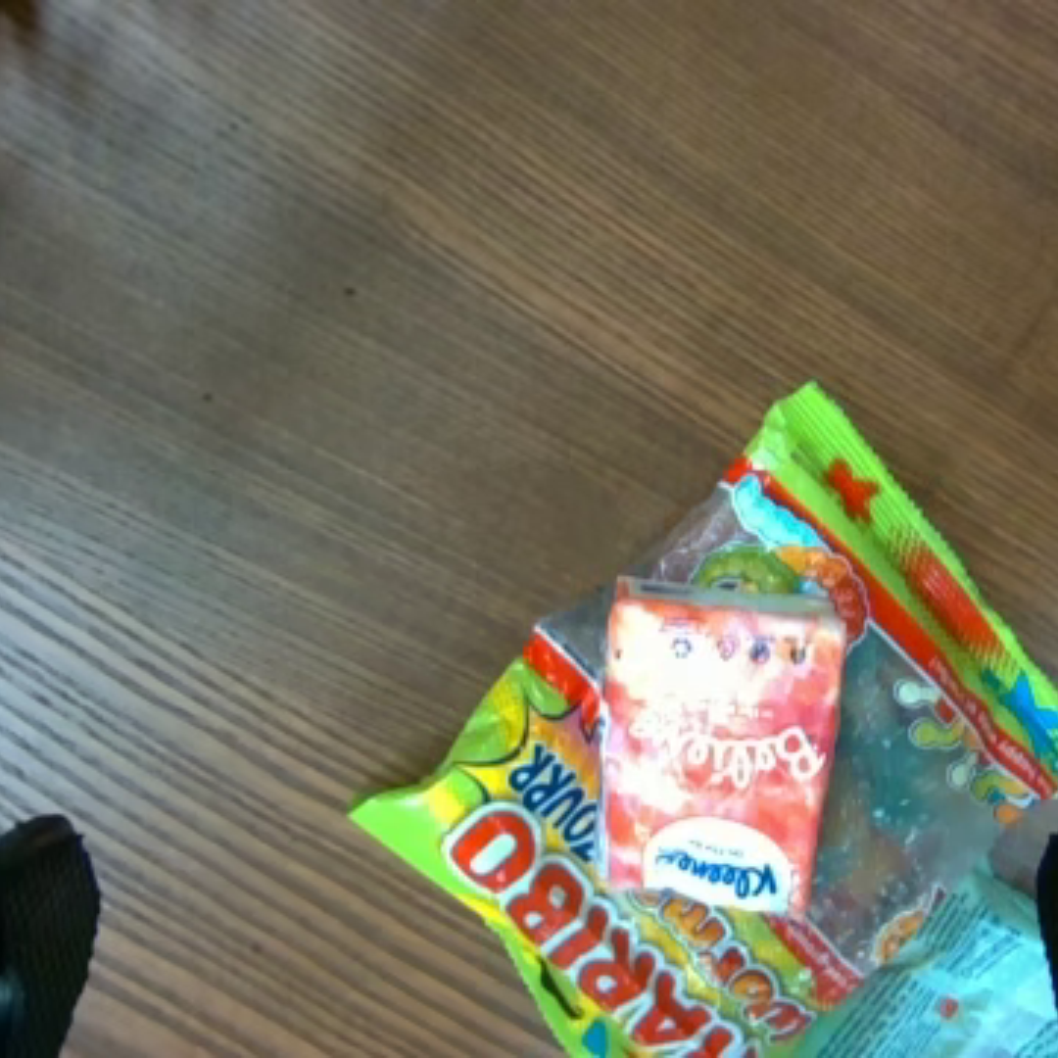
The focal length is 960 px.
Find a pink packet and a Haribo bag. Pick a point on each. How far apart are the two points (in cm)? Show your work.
Pink packet: at (724, 665), depth ~ 20.8 cm
Haribo bag: at (665, 974), depth ~ 24.9 cm
Difference across the image ~ 8.7 cm
Depth difference = 24.9 - 20.8 = 4.1 cm
Straight-line distance = sqrt(difference across the image**2 + depth difference**2) = sqrt(8.7**2 + 4.1**2) = 9.6 cm
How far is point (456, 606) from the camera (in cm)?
25.9
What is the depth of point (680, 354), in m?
0.253
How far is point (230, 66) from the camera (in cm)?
23.5
